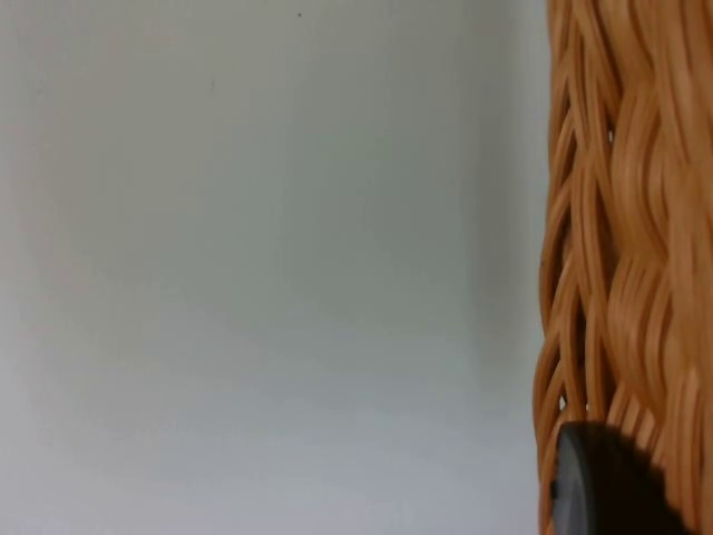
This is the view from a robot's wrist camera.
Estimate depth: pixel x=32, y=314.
27.4 cm
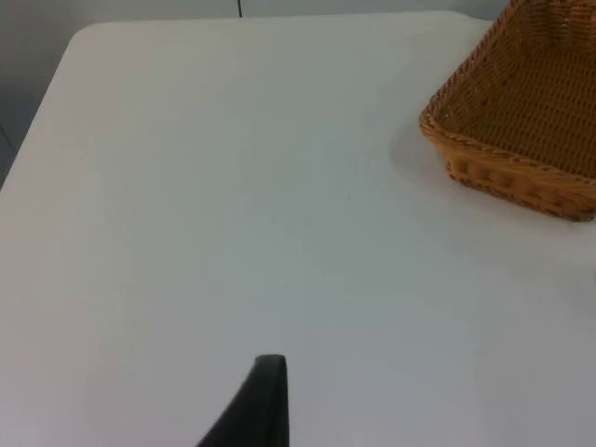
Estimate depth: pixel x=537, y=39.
66.0 cm
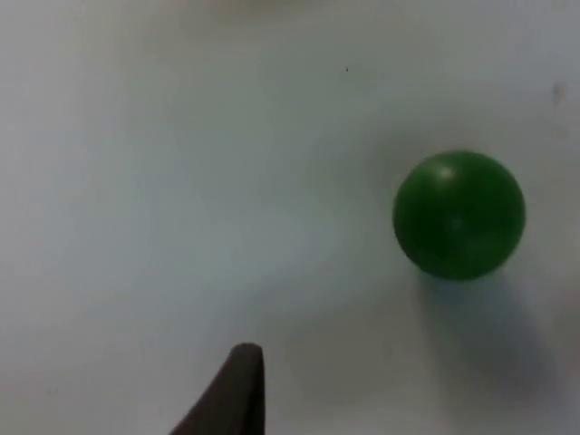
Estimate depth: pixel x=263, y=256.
21.3 cm
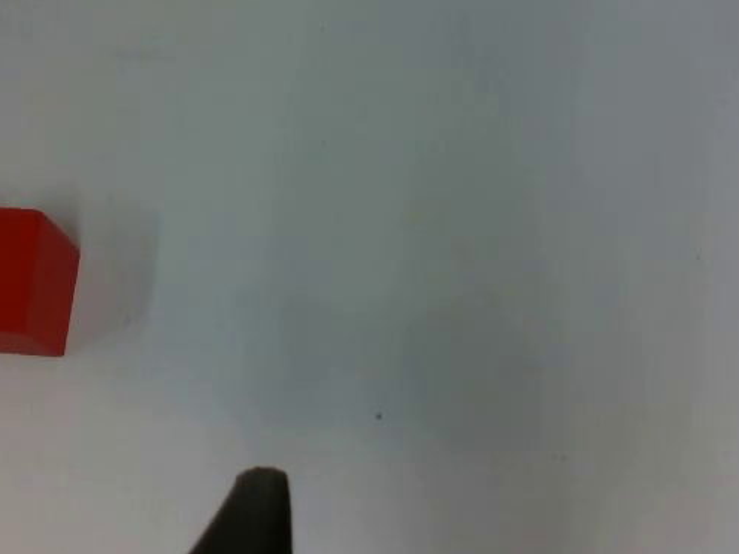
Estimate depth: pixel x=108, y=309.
37.8 cm
